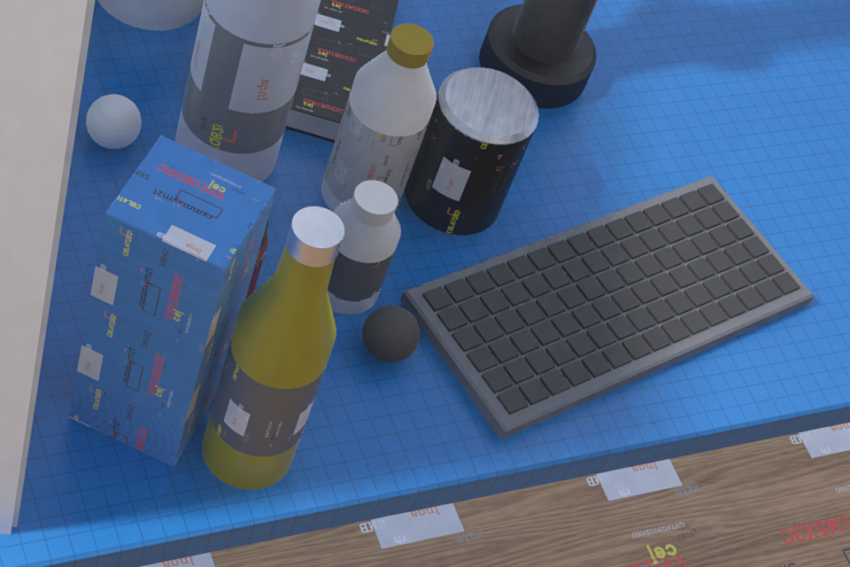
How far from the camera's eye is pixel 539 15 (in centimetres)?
140.2

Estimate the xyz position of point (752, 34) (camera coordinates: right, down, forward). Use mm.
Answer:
(285, -217, 1576)

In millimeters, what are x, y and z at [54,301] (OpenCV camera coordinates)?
(-249, 12, 1217)

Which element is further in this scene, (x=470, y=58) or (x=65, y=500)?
(x=470, y=58)

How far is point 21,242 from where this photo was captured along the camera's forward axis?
34.87 inches

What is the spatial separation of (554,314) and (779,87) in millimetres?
371

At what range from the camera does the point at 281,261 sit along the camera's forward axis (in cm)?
102.8

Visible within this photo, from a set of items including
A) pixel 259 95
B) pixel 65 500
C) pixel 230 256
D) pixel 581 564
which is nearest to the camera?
pixel 230 256

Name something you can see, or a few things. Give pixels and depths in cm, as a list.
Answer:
- ball (390, 334): 122.6 cm
- can (471, 151): 126.9 cm

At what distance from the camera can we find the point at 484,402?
123.9cm

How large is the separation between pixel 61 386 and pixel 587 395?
0.362 m

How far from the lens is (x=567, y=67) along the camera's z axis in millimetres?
1436

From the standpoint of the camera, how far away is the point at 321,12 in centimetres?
142.3

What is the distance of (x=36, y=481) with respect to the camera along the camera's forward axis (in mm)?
1129

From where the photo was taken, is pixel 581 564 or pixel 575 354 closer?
pixel 575 354

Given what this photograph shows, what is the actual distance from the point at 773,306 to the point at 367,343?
0.327 metres

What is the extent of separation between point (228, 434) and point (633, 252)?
1.242 ft

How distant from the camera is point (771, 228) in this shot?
1.432m
